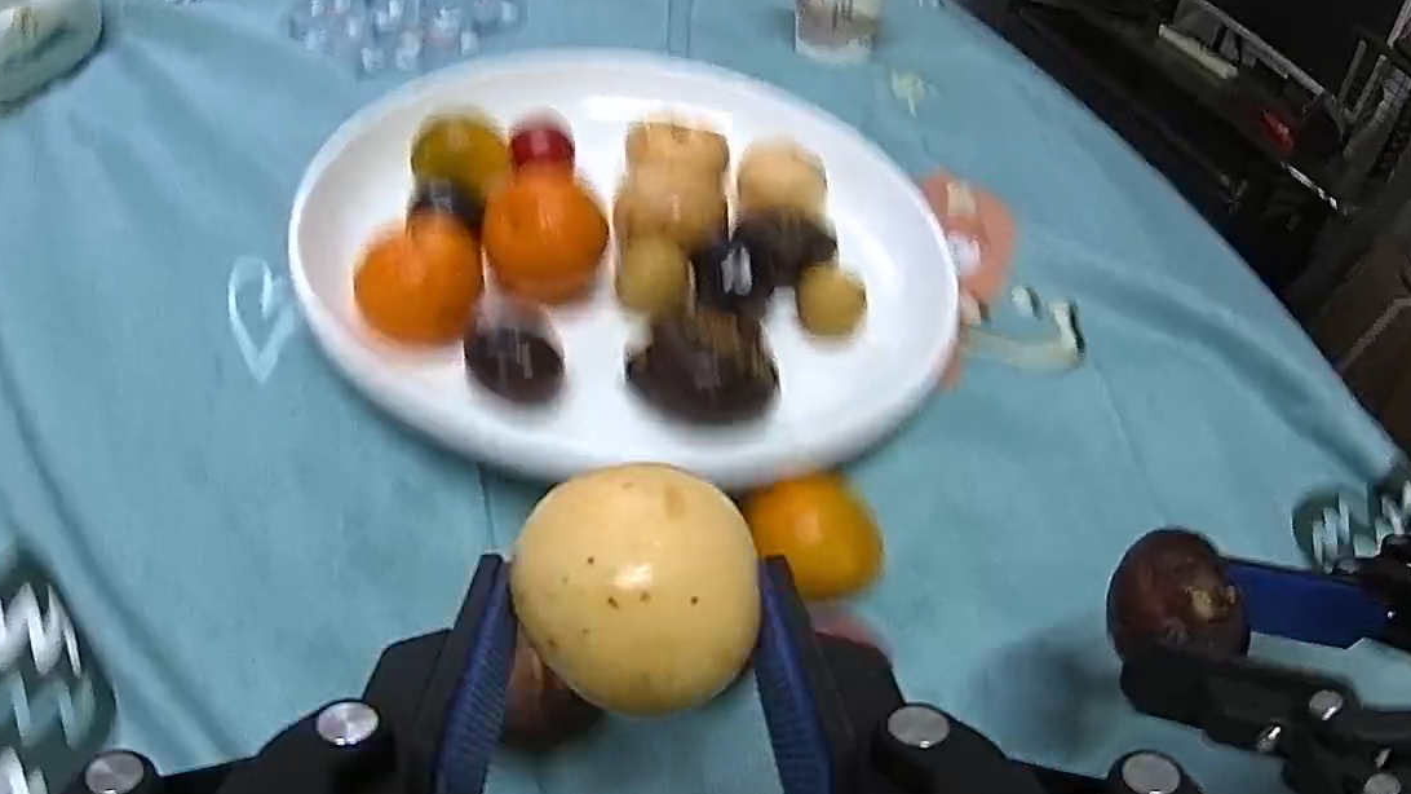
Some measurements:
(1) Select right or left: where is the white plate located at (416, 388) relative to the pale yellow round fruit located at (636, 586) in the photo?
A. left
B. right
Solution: A. left
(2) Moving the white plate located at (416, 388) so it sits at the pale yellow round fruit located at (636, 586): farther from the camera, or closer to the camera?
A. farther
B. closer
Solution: B. closer
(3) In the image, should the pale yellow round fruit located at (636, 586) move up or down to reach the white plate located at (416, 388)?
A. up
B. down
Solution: A. up
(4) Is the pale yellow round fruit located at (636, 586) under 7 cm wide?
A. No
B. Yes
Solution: B. Yes
